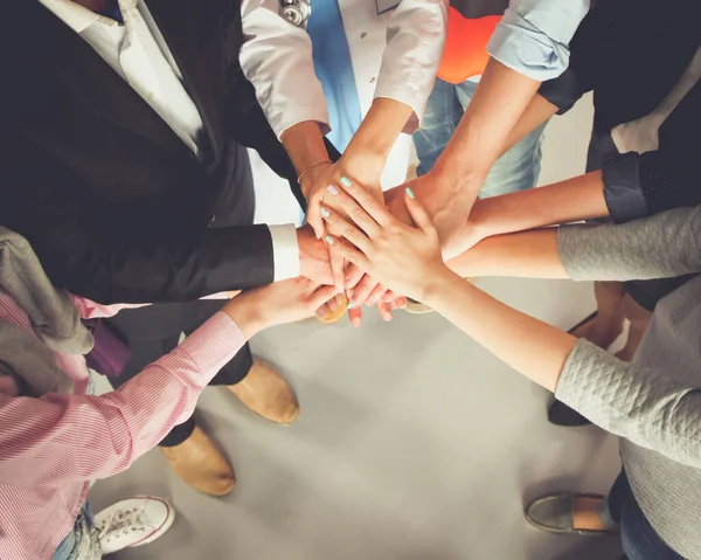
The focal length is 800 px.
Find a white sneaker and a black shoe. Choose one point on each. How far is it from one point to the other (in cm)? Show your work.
White sneaker: at (133, 523), depth ≈ 193.1 cm
Black shoe: at (566, 415), depth ≈ 194.5 cm
Gap across the image ≈ 107.7 cm
Depth gap = 194.5 - 193.1 = 1.4 cm
Straight-line distance = √(gap across the image² + depth gap²) = √(107.7² + 1.4²) = 107.7 cm
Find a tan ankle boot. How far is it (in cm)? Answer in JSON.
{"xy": [201, 464], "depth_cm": 195.0}
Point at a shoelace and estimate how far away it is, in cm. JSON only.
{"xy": [123, 523], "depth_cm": 193.7}
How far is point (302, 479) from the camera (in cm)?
198.2
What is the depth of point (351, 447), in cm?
200.2
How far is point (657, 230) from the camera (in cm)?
131.4
